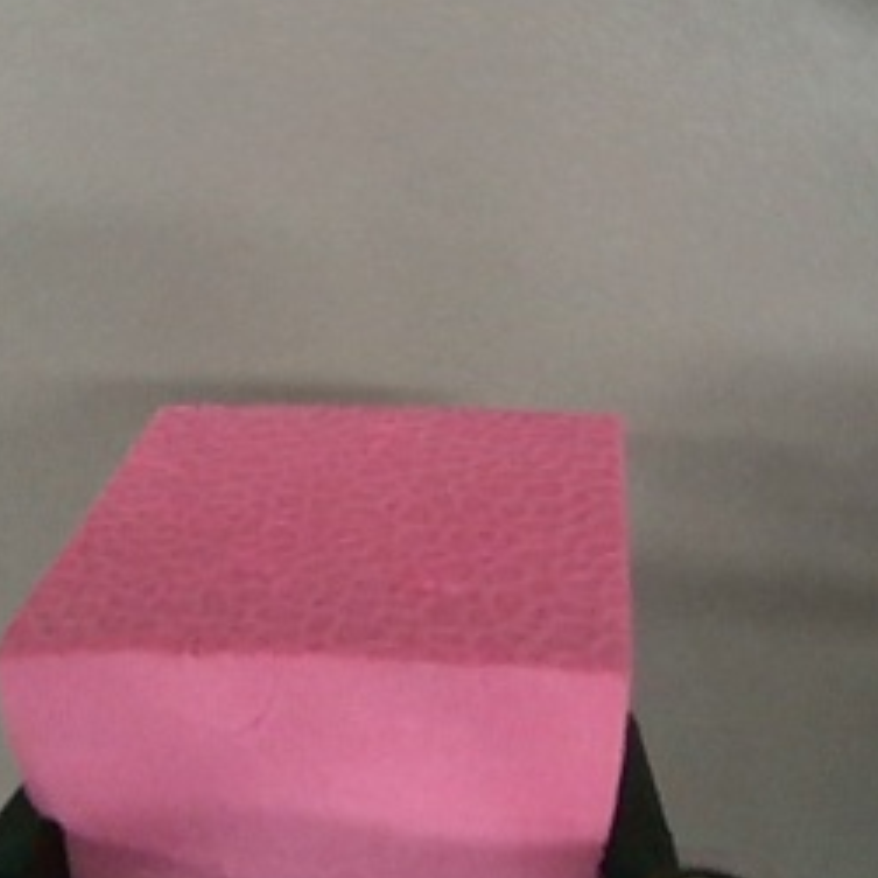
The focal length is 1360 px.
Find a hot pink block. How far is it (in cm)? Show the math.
Location: (320, 669)
Opposite edges: (22, 773), (617, 773)
Size in the image = 617 − 22 = 595 px
Actual size ≈ 5.5 cm
Depth = focal length × actual size / size in the image = 1360 × 5.5 / 595 = 12.6 cm
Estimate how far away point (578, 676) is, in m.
0.117
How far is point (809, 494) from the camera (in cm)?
22.1
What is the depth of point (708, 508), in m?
0.221
